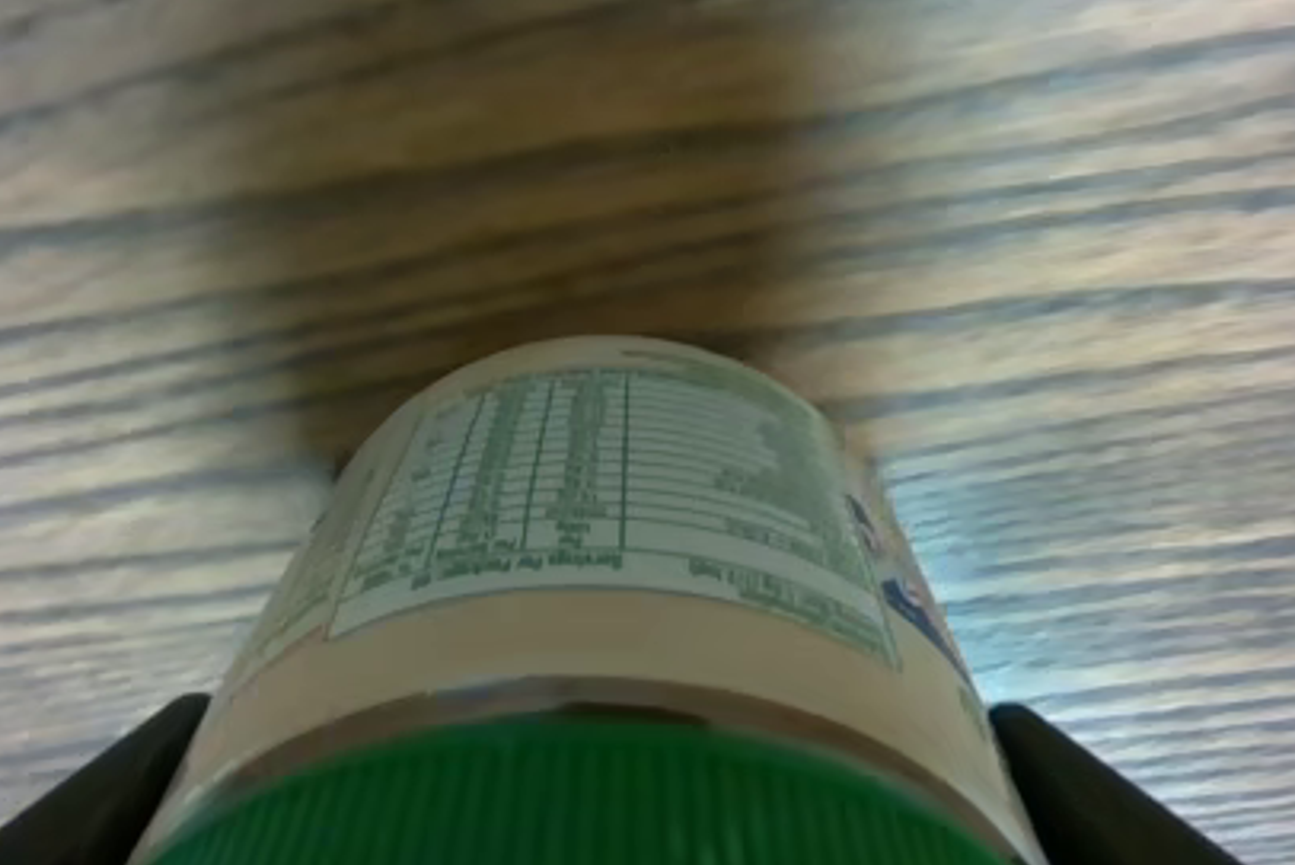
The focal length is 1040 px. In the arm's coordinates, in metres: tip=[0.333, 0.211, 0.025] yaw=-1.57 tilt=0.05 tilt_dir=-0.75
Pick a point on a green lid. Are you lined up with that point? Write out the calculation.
Green lid: pixel (594, 837)
Spot straight below the gripper: (624, 566)
Gap right in the picture ≈ -0.002 m
Gap up in the picture ≈ 0.025 m, ignoring height (the point only appears below the landing spot because of the viewpoint)
Picture right, in the arm's axes = (cos(yaw), sin(yaw)) = (cos(-1.57), sin(-1.57)) = (0.001, -1.000)
Picture up, in the arm's axes = (-sin(yaw), cos(yaw)) = (1.000, 0.001)
Move = gap right · picture right + gap up · picture up = -0.002 · (0.001, -1.000) + 0.025 · (1.000, 0.001) = (0.025, 0.002) m
New position = tip + move = (0.333, 0.211) + (0.025, 0.002) = (0.358, 0.213) m
Length of the move = √(0.025² + 0.002²) = 0.025 m
Lined up (within 0.02 m)? 0.025 ≥ 0.02, so no
